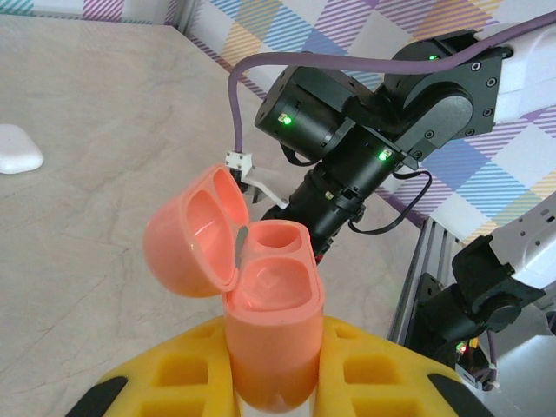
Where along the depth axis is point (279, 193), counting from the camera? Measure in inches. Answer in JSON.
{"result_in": 13.2}
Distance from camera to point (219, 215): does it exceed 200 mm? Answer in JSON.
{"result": false}
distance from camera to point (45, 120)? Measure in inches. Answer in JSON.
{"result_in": 15.6}
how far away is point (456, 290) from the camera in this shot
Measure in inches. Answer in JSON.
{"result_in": 17.1}
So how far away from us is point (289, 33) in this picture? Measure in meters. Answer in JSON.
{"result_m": 0.732}
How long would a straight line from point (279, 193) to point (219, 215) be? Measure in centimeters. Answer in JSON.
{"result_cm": 25.5}
